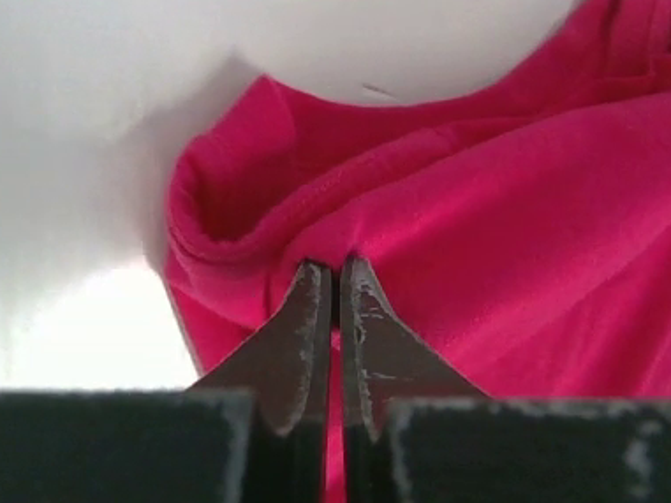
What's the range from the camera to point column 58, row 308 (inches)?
5.9in
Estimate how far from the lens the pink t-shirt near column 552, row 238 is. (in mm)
180mm
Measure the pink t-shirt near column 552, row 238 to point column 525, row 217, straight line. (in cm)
1.0cm
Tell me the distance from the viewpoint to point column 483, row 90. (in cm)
20.8cm
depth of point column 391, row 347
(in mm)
96mm
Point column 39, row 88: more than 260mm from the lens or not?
no
